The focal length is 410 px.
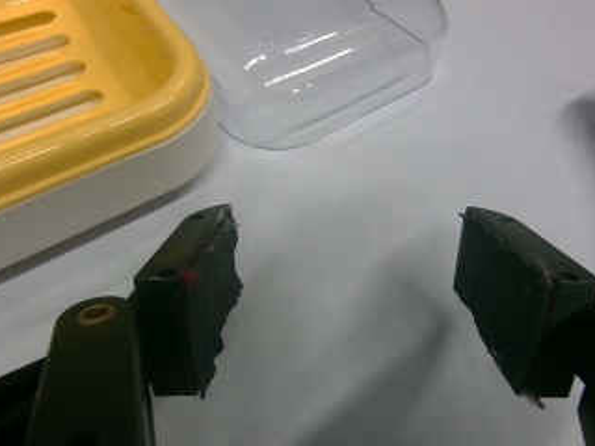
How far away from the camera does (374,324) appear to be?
0.106 metres

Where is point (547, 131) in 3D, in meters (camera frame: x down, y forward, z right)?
(-0.034, 0.145, 0.093)

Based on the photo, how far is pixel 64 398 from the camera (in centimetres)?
4.9

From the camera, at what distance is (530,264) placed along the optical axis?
67 millimetres

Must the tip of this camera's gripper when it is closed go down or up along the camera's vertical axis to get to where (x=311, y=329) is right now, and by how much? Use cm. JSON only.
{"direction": "down", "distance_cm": 2.0}

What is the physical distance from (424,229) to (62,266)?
0.105 m

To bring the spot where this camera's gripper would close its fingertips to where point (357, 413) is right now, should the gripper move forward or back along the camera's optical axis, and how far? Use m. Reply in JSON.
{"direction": "back", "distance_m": 0.018}

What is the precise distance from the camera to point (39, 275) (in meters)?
0.111

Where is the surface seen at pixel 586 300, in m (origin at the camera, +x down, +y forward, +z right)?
(0.012, 0.062, 0.046)

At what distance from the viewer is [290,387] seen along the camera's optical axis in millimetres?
98

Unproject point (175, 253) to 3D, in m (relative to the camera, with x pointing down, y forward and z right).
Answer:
(0.005, 0.073, -0.022)

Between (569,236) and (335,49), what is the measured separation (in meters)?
0.112

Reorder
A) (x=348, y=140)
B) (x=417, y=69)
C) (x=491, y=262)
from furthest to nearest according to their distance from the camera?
1. (x=417, y=69)
2. (x=348, y=140)
3. (x=491, y=262)

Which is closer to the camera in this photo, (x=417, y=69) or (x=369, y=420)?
(x=369, y=420)

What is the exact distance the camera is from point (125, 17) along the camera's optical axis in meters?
0.131

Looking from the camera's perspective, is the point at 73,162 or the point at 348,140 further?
the point at 348,140

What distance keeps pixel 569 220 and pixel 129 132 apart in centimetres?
13.1

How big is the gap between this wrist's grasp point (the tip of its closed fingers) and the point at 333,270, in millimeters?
7

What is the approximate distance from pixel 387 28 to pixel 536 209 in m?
0.102

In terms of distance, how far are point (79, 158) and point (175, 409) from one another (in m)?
0.062

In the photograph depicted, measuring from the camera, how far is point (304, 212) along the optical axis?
0.407ft

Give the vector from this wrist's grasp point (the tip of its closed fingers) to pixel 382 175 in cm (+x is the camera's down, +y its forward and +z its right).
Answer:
(-2.3, 1.9, 1.5)

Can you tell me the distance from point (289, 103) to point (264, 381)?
0.097m

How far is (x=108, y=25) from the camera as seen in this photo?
0.144 metres

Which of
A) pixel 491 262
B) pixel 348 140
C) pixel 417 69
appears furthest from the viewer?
pixel 417 69

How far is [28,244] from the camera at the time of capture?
10.0cm

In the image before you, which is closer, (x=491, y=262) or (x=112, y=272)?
(x=491, y=262)
